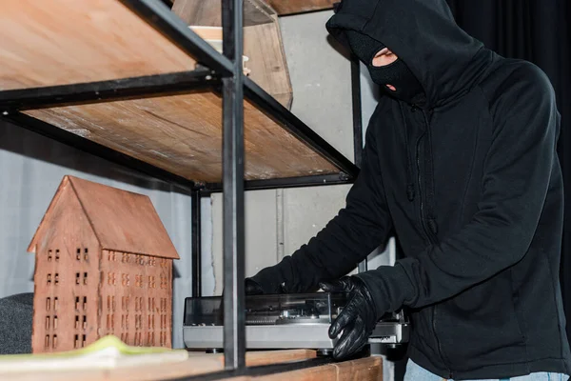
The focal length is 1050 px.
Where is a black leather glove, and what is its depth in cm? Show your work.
Location: (352, 316)
Edge pixels: (349, 356), (353, 276)
Size in pixels = √((353 − 349)² + (356 − 276)²) = 80 px
True size ≈ 15.2 cm
Distance = focal length × true size ÷ size in pixels = 1050 × 15.2 ÷ 80 = 199.5 cm
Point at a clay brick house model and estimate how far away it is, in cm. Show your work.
Location: (101, 270)
Edge pixels: (99, 184), (103, 334)
Size in pixels = √((103 − 99)² + (334 − 184)²) = 150 px
True size ≈ 26.1 cm
Distance = focal length × true size ÷ size in pixels = 1050 × 26.1 ÷ 150 = 182.7 cm
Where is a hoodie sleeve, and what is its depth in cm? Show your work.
Location: (495, 210)
Edge pixels: (419, 307), (554, 95)
Size in pixels = √((554 − 419)² + (307 − 95)²) = 251 px
True size ≈ 50.4 cm
Distance = focal length × true size ÷ size in pixels = 1050 × 50.4 ÷ 251 = 210.8 cm
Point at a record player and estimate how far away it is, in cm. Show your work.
Location: (282, 323)
Edge pixels: (185, 321), (409, 327)
Size in pixels = √((409 − 185)² + (327 − 321)²) = 224 px
True size ≈ 44.4 cm
Distance = focal length × true size ÷ size in pixels = 1050 × 44.4 ÷ 224 = 208.1 cm
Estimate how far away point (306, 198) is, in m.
2.97
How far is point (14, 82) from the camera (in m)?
1.87
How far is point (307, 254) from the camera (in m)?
2.51
